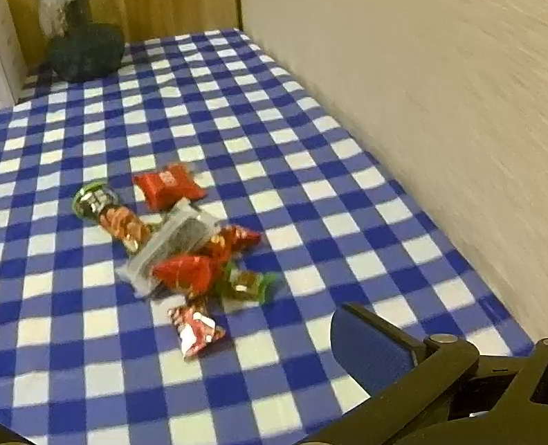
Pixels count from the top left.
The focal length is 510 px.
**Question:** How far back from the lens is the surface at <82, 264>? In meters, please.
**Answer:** approximately 0.441 meters

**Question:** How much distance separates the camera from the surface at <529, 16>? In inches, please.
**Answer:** approximately 11.7 inches

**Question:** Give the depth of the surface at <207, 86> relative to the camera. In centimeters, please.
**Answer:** approximately 71.9 centimeters

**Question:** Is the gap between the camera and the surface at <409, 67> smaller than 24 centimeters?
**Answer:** nope

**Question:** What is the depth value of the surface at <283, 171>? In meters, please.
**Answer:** approximately 0.549 meters

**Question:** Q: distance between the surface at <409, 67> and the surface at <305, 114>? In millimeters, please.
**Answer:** approximately 200 millimeters

